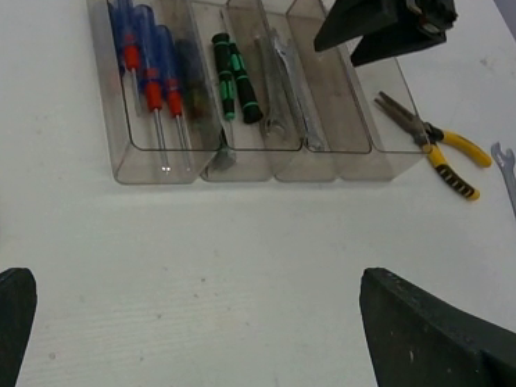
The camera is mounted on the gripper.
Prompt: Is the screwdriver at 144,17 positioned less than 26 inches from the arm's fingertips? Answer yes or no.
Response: yes

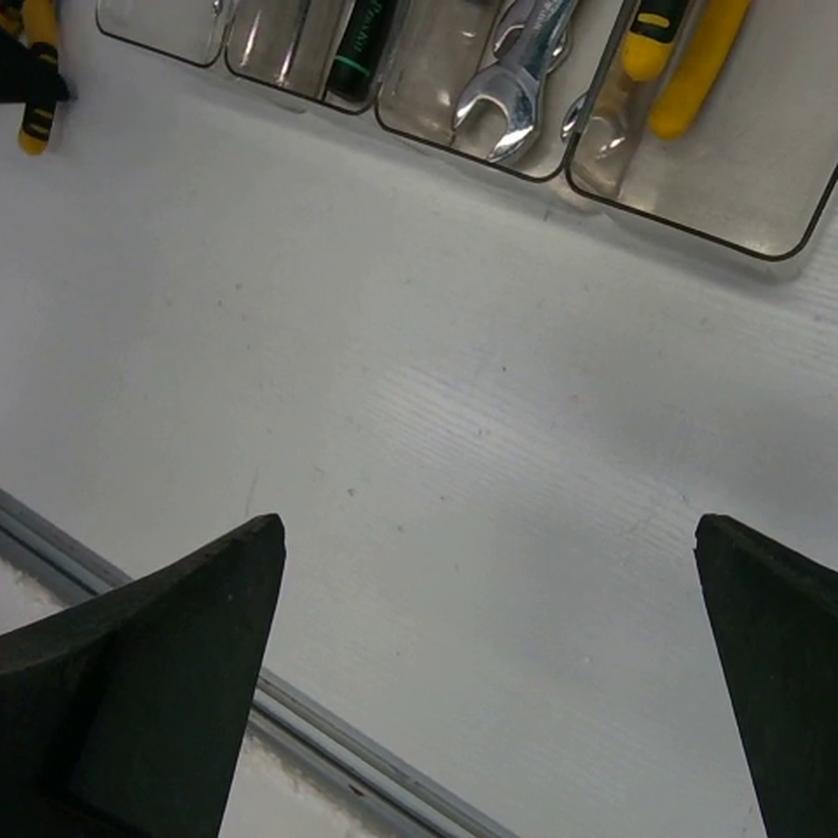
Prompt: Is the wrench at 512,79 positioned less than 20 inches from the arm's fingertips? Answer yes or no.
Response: yes

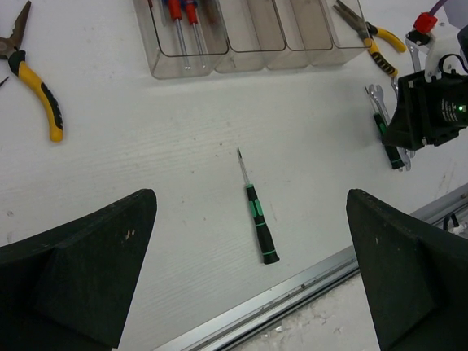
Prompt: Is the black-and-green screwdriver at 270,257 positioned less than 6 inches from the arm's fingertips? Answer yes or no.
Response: no

